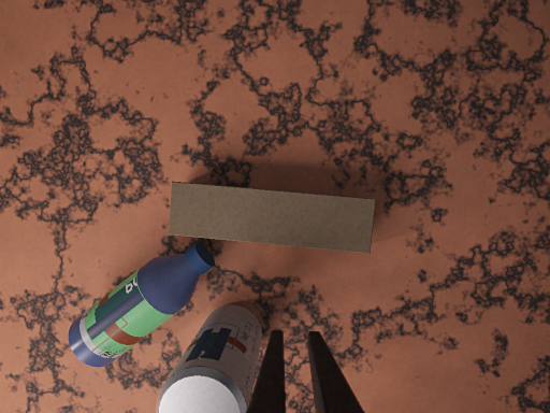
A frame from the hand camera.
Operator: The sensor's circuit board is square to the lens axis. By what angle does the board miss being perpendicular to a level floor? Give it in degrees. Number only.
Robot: 86
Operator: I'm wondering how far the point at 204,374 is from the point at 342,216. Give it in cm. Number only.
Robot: 17.1
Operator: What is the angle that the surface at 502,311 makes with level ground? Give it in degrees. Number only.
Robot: 0
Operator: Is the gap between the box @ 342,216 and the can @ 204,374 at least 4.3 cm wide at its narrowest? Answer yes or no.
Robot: yes
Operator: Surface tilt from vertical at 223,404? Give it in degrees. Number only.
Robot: 90
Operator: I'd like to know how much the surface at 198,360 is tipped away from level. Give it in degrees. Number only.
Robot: 90
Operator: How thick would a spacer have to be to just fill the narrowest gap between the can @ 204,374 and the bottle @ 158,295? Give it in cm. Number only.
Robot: 2.6
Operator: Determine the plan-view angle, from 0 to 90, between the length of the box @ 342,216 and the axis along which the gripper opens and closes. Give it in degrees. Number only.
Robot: 4
